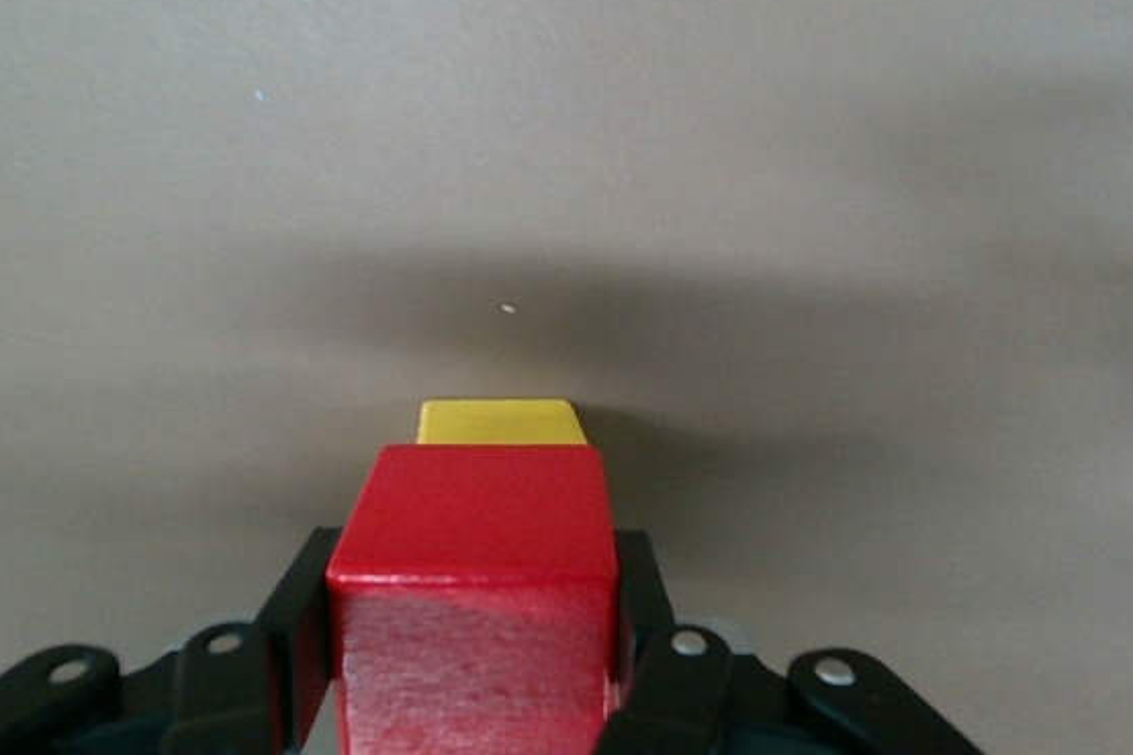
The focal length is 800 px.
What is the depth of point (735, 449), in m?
0.277
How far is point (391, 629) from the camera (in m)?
0.133
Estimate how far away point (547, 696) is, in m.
0.137
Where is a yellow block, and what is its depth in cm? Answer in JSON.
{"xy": [450, 422], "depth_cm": 24.3}
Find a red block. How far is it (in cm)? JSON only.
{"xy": [473, 561], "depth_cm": 13.6}
